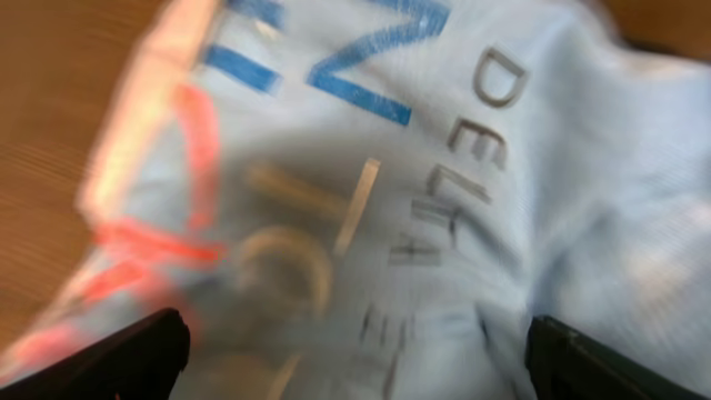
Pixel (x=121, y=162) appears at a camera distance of 0.198 metres.
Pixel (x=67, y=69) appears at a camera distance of 0.294 metres.
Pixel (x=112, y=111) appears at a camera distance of 0.278 metres.
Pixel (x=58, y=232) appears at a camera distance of 0.259 metres.
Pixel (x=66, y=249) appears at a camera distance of 0.254 metres.
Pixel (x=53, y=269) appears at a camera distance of 0.252 metres.
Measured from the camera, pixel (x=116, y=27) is 0.298 metres away.
